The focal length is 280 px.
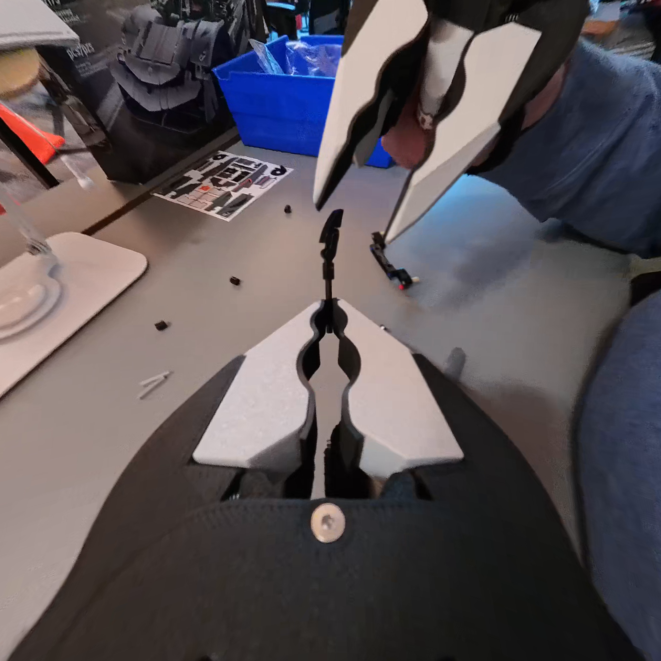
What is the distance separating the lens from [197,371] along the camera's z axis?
23.7 centimetres

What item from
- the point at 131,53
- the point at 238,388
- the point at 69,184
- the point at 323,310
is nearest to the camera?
the point at 238,388

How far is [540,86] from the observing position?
0.117 metres

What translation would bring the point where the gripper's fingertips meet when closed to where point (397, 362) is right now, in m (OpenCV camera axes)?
(0.022, 0.026, -0.060)

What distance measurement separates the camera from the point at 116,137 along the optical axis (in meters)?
0.377

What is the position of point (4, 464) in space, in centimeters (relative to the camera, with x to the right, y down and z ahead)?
(-23.8, 9.8, 20.3)

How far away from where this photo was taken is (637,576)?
0.417 feet

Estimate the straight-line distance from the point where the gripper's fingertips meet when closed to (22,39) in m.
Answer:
0.335

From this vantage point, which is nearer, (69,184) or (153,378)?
(153,378)

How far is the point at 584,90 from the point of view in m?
0.192

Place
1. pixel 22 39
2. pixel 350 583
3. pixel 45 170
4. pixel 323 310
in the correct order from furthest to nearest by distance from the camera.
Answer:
pixel 45 170 > pixel 22 39 > pixel 323 310 > pixel 350 583

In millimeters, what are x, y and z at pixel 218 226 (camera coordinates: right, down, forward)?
(-143, -133, 355)

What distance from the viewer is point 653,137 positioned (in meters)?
0.205

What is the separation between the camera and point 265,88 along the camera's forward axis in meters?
0.389

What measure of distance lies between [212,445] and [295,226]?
0.323 m

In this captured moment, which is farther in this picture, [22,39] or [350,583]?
[22,39]

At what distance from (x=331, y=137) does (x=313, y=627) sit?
0.510ft

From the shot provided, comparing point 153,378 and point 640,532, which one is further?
point 153,378

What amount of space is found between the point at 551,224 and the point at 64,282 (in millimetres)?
552

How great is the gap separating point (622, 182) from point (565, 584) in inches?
12.30

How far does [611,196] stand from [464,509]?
1.039 ft

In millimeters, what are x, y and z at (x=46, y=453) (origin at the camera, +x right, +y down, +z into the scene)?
(-210, 91, 205)

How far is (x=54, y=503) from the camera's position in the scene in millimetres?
186

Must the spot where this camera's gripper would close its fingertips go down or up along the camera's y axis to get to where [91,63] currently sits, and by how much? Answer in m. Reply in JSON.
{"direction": "up", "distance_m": 0.302}

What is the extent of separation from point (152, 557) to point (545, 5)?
0.718 ft

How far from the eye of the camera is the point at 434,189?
121mm

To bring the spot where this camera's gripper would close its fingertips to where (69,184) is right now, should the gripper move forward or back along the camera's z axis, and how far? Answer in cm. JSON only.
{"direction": "forward", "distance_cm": 29.3}
